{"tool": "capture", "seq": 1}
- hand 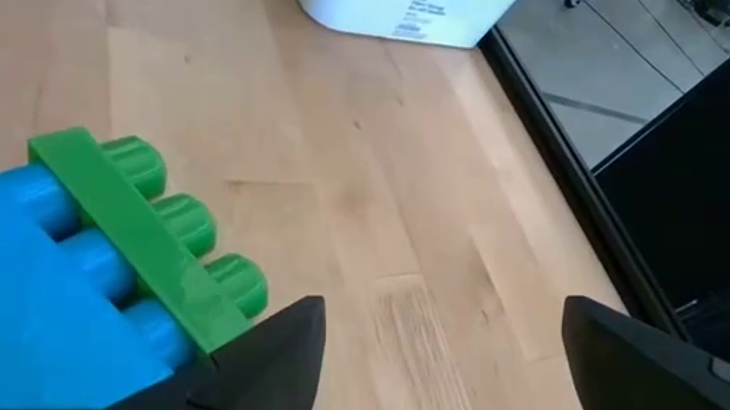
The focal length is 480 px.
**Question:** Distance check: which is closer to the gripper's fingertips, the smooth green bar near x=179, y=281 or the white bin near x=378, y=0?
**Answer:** The smooth green bar

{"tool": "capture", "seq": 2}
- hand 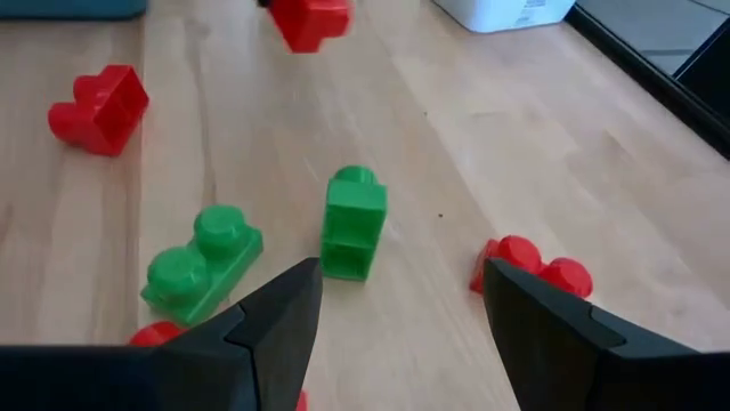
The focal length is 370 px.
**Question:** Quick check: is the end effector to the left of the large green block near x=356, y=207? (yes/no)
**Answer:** No

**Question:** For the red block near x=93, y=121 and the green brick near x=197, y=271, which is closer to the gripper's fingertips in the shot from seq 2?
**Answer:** The green brick

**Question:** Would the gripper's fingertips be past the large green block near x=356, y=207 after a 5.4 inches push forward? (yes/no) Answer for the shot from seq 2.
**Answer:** Yes

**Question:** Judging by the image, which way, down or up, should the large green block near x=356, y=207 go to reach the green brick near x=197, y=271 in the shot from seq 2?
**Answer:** Down

